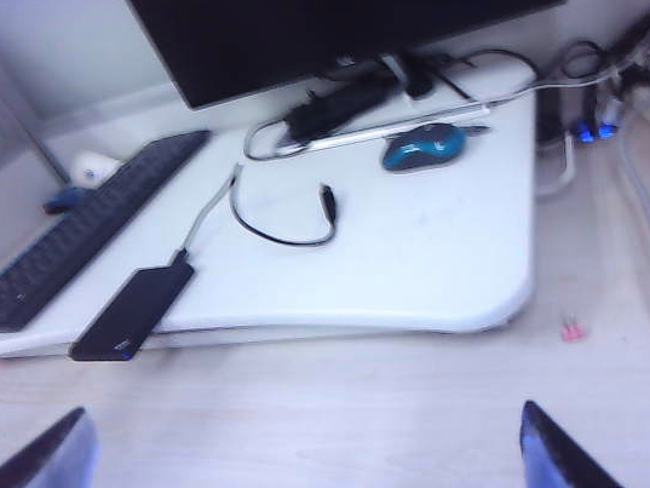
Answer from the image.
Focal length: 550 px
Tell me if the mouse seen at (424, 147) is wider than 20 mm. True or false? true
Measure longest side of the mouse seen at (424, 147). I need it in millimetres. Roughly 90 mm.
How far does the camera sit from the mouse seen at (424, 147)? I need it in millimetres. The depth is 576 mm.
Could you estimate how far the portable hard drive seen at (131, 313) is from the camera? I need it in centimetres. 54.9 cm.
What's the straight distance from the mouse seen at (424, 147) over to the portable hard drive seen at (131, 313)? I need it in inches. Just about 13.4 in.
